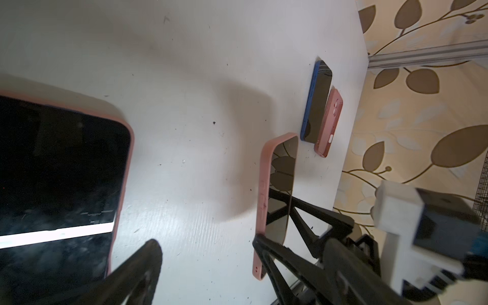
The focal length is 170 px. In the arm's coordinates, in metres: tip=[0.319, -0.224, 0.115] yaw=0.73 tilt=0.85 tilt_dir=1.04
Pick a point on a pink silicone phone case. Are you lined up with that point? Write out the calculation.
Pink silicone phone case: pixel (44, 101)
Going straight down, the gripper lands at: (162, 193)
Error right in the picture ≈ -0.059 m
Error up in the picture ≈ 0.075 m
Picture right, in the arm's axes = (cos(yaw), sin(yaw)) = (cos(0.73), sin(0.73)) = (0.745, 0.667)
Picture up, in the arm's axes = (-sin(yaw), cos(yaw)) = (-0.667, 0.745)
Move = error right * picture right + error up * picture up = -0.059 * (0.745, 0.667) + 0.075 * (-0.667, 0.745) = (-0.094, 0.017) m
New position = tip + move = (0.319, -0.224) + (-0.094, 0.017) = (0.225, -0.207) m
Distance to move = sqrt((-0.094)^2 + 0.017^2) = 0.096 m
Lined up (within 0.02 m)? 0.096 >= 0.02, so no
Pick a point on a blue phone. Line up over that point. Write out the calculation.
Blue phone: pixel (322, 72)
Going straight down, the gripper lands at: (162, 193)
Error right in the picture ≈ 0.313 m
Error up in the picture ≈ 0.136 m
Picture right, in the arm's axes = (cos(yaw), sin(yaw)) = (cos(0.73), sin(0.73)) = (0.745, 0.667)
Picture up, in the arm's axes = (-sin(yaw), cos(yaw)) = (-0.667, 0.745)
Move = error right * picture right + error up * picture up = 0.313 * (0.745, 0.667) + 0.136 * (-0.667, 0.745) = (0.142, 0.310) m
New position = tip + move = (0.319, -0.224) + (0.142, 0.310) = (0.461, 0.086) m
Distance to move = sqrt(0.142^2 + 0.310^2) = 0.341 m
Already lined up (within 0.02 m)? 0.341 >= 0.02, so no
